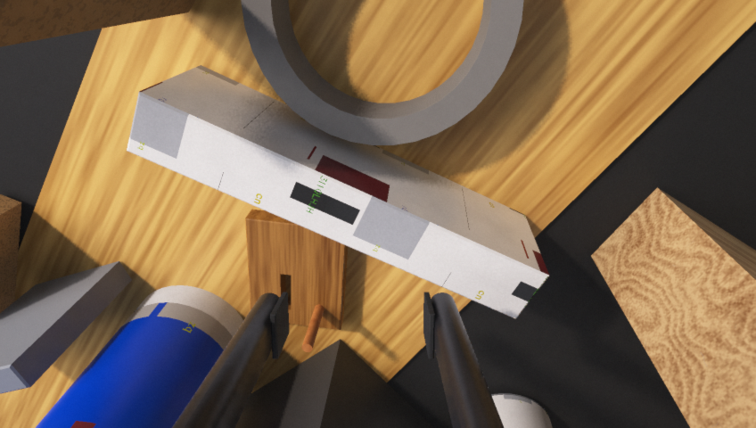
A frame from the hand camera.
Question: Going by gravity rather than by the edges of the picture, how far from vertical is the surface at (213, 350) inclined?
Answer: About 0°.

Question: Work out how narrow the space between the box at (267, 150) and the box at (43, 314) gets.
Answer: About 9.6 cm.

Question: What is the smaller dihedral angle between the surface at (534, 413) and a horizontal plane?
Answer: About 90°.

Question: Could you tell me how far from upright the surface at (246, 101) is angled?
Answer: About 0°.

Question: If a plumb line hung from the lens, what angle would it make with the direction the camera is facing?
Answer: About 27°.

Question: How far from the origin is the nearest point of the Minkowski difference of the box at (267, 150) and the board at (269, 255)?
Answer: About 1.7 cm.

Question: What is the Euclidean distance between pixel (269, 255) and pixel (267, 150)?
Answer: About 8.1 cm.

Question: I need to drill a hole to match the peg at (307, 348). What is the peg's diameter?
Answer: About 0.5 cm.

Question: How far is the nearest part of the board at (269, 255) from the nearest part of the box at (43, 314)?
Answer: About 6.8 cm.

